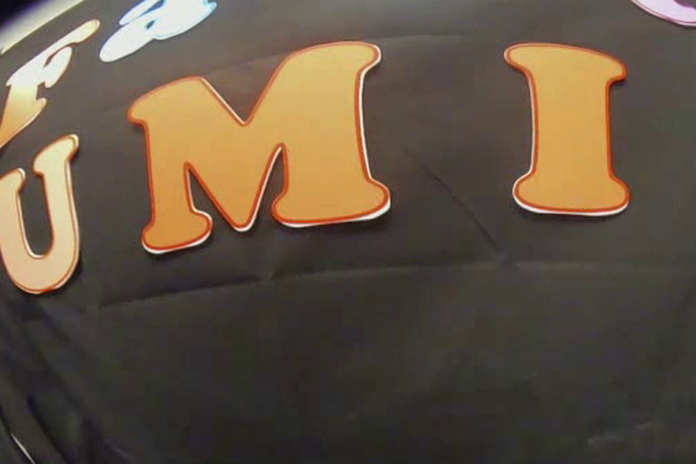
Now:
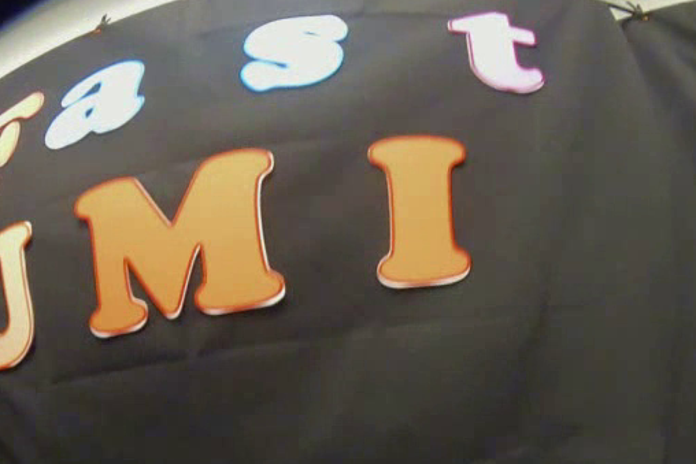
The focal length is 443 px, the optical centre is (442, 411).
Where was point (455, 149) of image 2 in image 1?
[613, 66]
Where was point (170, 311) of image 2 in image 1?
[240, 223]
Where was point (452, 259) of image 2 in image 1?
[608, 188]
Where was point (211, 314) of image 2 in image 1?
[292, 227]
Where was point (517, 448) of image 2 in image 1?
[648, 424]
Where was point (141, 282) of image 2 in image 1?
[205, 190]
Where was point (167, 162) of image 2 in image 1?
[243, 59]
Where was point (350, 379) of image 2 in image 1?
[466, 321]
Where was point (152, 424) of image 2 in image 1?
[216, 358]
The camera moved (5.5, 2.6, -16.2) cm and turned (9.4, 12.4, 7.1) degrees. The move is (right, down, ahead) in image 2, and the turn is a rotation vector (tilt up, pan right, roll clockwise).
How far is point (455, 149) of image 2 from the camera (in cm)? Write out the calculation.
Match in image 1: (613, 66)
Lens distortion: too large to triangulate
Estimated depth ~ 70.6 cm
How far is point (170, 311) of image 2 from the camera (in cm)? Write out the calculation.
Match in image 1: (240, 223)
Lens distortion: too large to triangulate
Estimated depth ~ 66.4 cm
